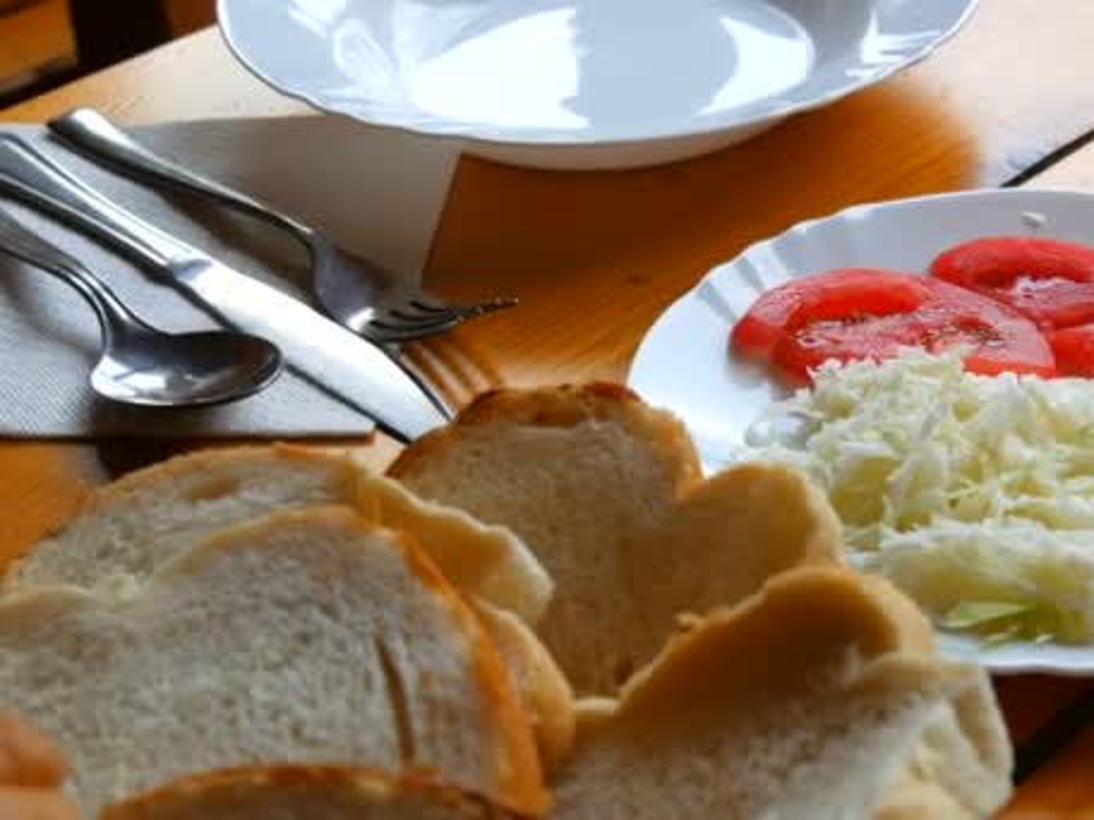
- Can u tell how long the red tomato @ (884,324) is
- It's 7.7 centimeters long.
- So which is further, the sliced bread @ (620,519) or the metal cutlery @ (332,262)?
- Looks like the metal cutlery.
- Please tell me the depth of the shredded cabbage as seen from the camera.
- The depth is 68.3 centimeters.
